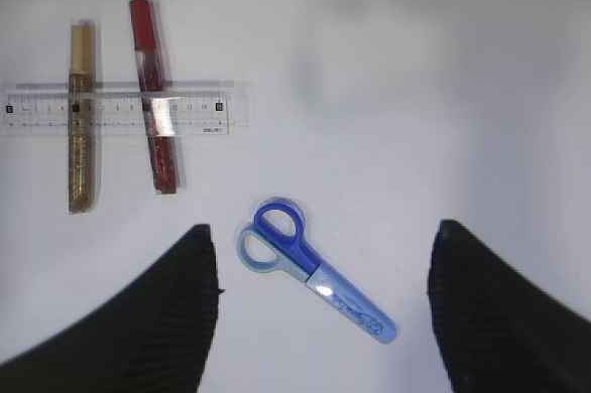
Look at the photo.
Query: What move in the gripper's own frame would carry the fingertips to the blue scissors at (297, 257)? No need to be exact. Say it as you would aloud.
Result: left one centimetre / down fourteen centimetres / forward seventeen centimetres
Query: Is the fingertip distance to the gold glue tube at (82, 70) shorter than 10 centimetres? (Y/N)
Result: N
